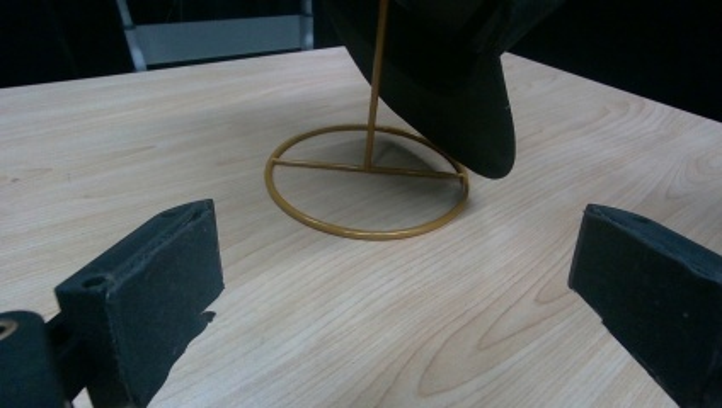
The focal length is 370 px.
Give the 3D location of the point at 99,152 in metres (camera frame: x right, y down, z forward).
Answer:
(-0.215, -0.043, 0.301)

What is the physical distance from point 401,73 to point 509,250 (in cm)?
13.5

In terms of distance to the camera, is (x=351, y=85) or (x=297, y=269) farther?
(x=351, y=85)

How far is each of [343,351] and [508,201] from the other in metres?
0.18

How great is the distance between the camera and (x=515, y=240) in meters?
0.24

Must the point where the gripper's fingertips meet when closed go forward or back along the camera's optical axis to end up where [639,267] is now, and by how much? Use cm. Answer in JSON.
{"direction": "back", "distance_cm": 4.1}

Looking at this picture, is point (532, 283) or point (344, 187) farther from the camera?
point (344, 187)

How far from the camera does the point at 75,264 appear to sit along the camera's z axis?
0.21m

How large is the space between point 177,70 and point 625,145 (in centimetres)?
52.1

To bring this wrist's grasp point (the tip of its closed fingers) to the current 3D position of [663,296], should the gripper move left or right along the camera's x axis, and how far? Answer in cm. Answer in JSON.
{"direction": "right", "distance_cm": 4.6}

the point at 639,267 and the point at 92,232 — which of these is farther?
the point at 92,232

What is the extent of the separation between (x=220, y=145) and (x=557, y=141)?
0.32 metres

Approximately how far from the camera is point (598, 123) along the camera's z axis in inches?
16.27

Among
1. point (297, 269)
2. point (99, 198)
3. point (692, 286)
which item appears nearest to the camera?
point (692, 286)

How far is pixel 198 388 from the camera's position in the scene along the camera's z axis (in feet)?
0.51

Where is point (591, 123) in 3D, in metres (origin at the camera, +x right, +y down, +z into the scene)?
(0.259, -0.091, 0.412)

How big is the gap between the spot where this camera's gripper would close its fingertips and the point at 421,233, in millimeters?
134

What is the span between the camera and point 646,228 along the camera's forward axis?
7.5 centimetres

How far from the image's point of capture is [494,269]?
0.22m

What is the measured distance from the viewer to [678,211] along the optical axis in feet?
0.93

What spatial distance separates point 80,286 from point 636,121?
52.6cm

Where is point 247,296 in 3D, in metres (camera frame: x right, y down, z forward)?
(-0.060, 0.049, 0.196)

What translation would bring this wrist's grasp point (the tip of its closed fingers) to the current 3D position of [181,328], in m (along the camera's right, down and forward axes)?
(-0.045, 0.017, -0.041)

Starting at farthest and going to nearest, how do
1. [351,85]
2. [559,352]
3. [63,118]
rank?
1. [351,85]
2. [63,118]
3. [559,352]

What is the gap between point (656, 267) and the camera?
0.07m

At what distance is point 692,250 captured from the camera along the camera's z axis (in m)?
0.07
